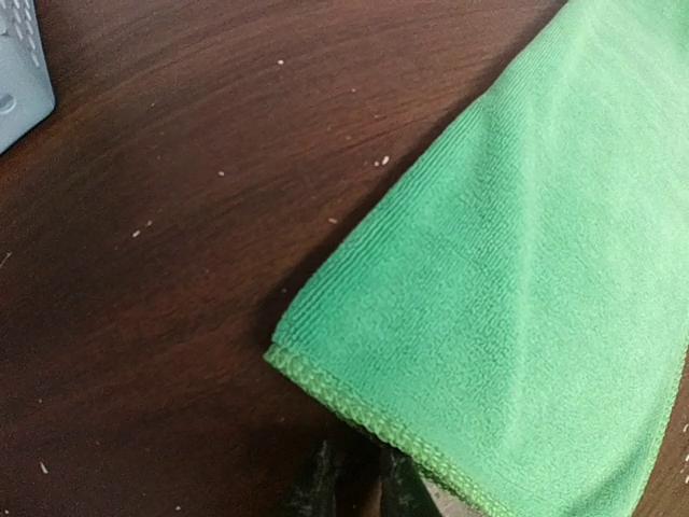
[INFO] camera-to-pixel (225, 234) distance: 4.2 inches.
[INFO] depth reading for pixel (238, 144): 4.5 inches.
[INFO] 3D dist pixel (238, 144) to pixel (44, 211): 3.1 inches.
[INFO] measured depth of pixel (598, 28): 6.3 inches.
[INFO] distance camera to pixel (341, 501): 3.7 inches.
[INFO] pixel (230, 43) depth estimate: 4.8 inches.
